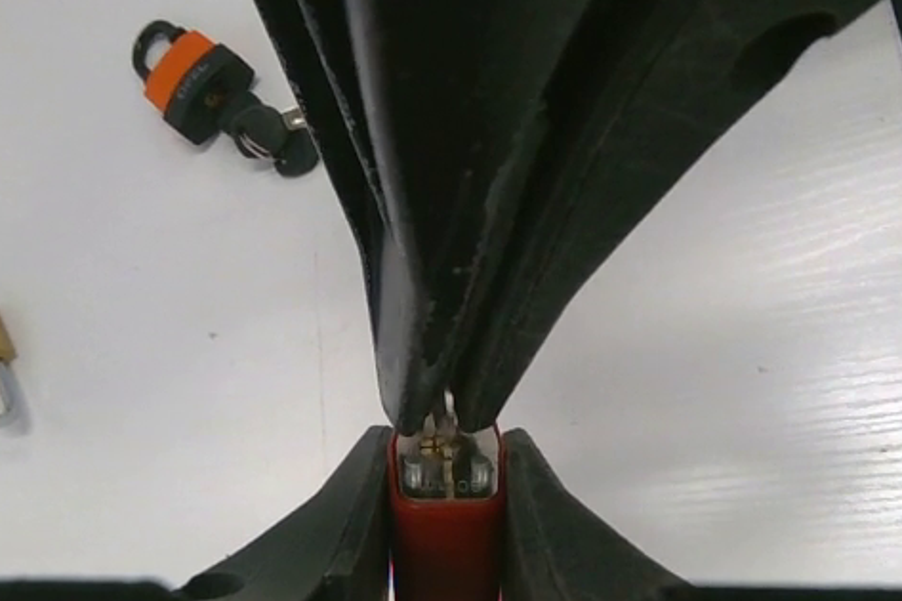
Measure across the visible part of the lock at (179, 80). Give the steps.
Actual size ≈ 4.1 cm
Edge pixels: (159, 110), (209, 40)
Size in the image = √((209 - 159)² + (110 - 40)²) = 86 px
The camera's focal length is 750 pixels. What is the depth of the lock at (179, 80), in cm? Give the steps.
Distance from the camera = focal length × actual size / size in the image = 750 × 4.1 / 86 = 35.8 cm
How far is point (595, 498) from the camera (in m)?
0.264
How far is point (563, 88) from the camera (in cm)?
6.5
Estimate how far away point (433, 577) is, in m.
0.115
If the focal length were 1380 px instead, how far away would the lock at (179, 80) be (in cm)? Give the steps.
Distance from the camera = focal length × actual size / size in the image = 1380 × 4.1 / 86 = 65.8 cm
